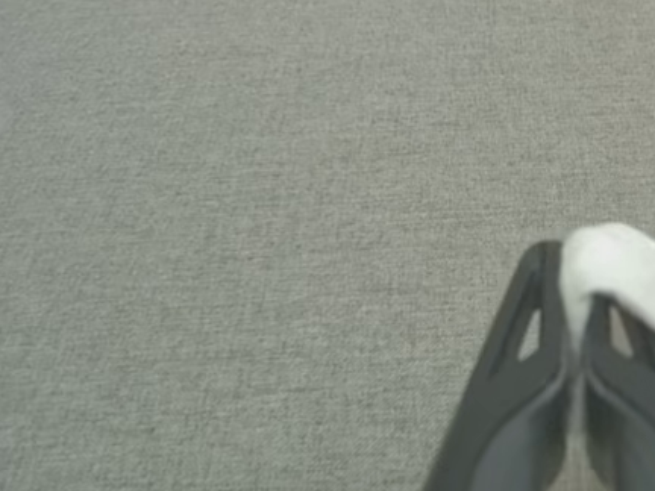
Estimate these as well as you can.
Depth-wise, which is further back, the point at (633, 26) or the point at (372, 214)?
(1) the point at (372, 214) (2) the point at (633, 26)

2

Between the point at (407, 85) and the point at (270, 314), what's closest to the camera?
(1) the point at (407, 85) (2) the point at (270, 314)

2

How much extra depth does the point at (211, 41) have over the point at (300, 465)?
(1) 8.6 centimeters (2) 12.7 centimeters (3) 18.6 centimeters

2

